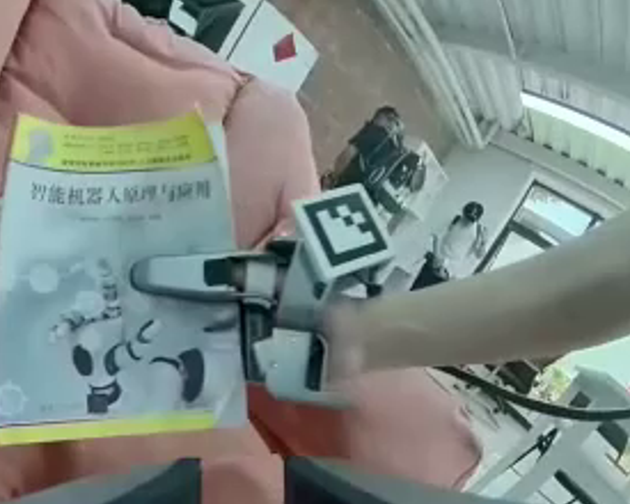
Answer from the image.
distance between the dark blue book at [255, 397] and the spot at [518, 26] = not in this picture
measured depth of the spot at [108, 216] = 0.23 meters
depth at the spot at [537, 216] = 4.41 meters
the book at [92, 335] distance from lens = 0.20 meters
